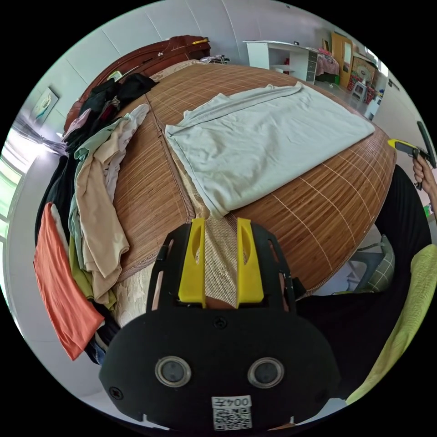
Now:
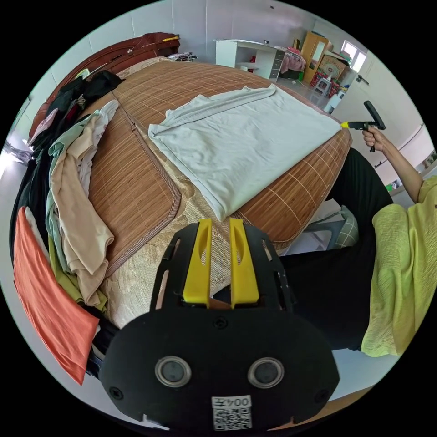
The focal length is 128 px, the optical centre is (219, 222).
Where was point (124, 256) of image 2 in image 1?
[135, 267]
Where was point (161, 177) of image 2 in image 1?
[179, 191]
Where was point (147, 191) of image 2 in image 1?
[163, 206]
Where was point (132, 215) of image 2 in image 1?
[147, 229]
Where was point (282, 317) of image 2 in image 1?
on the gripper
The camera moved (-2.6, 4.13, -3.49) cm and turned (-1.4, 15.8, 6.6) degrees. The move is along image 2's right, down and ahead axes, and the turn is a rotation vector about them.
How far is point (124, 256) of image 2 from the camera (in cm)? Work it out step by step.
Match in image 1: (135, 267)
Lens distortion: too large to triangulate
Depth ≈ 19.5 cm
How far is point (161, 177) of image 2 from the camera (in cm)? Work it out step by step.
Match in image 1: (179, 191)
Lens distortion: too large to triangulate
Depth ≈ 23.7 cm
